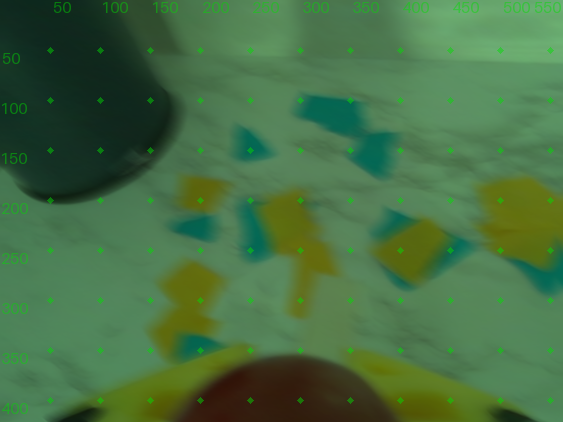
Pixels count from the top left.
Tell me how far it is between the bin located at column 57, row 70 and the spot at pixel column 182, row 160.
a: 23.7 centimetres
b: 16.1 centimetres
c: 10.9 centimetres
b
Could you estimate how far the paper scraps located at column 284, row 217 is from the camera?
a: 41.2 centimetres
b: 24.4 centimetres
a
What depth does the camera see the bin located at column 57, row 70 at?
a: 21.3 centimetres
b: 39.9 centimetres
b
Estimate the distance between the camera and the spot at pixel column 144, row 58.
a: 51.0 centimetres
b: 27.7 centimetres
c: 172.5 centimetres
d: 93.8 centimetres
a
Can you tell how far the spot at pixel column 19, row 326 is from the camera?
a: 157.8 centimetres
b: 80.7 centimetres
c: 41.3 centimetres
c
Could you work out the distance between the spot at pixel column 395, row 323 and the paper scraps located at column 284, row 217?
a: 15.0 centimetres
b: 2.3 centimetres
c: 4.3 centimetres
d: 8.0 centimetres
a
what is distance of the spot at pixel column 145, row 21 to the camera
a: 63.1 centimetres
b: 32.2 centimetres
a
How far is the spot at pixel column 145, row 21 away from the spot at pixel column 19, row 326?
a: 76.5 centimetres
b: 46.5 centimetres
b
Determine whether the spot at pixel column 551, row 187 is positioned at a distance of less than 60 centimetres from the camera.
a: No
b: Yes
b
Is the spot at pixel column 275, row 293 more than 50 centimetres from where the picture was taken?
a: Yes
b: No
b
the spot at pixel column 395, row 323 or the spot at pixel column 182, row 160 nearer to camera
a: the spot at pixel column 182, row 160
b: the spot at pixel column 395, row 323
b
